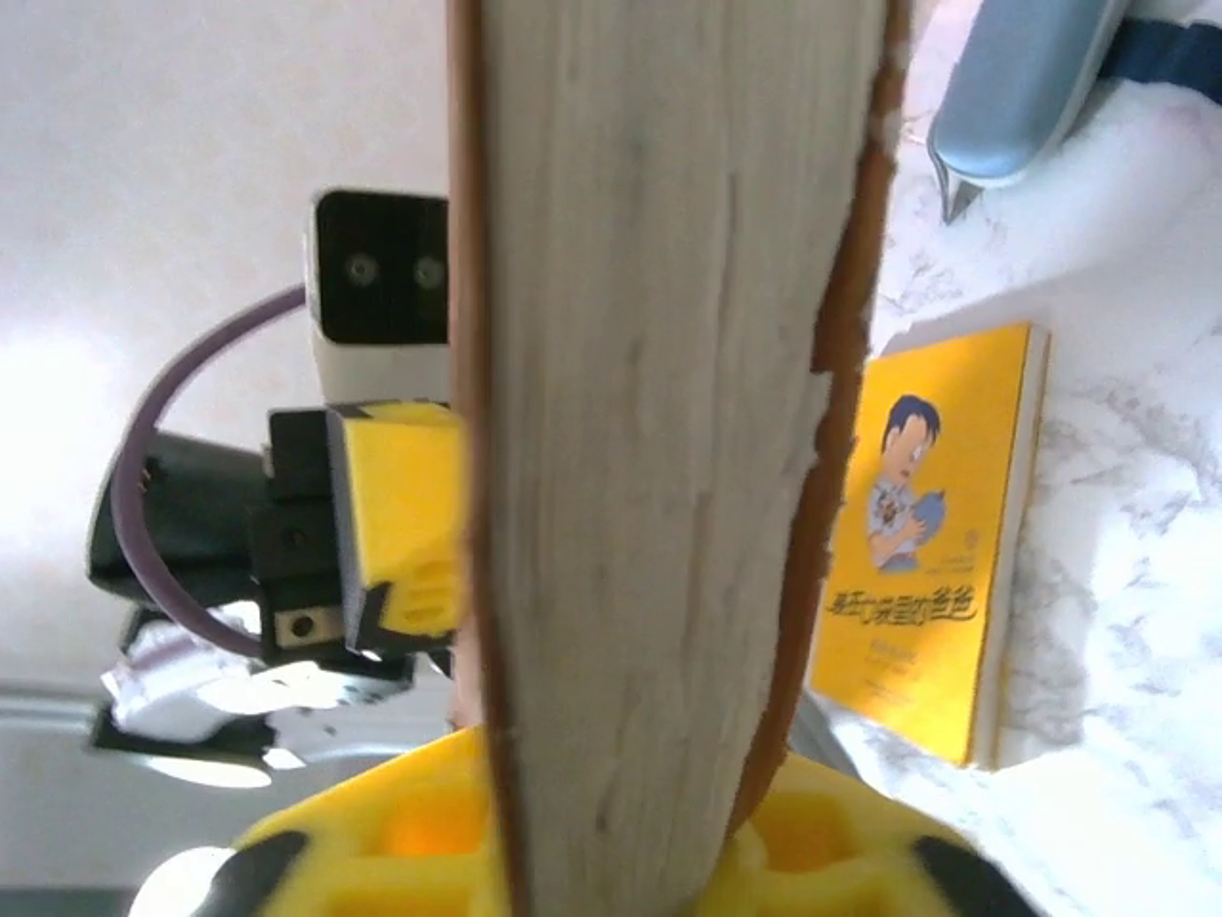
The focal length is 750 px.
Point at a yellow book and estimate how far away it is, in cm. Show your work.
Position in the image: (913, 602)
Edge pixels: (901, 734), (950, 340)
Size in pixels = √((950 - 901)² + (734 - 340)²) = 397 px
True size ≈ 20.9 cm
Distance = focal length · true size / size in pixels = 750 · 20.9 / 397 = 39.5 cm
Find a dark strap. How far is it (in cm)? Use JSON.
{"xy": [1152, 52], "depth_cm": 32.3}
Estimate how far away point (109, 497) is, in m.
0.24
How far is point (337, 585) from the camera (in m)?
0.20
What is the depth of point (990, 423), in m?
0.36
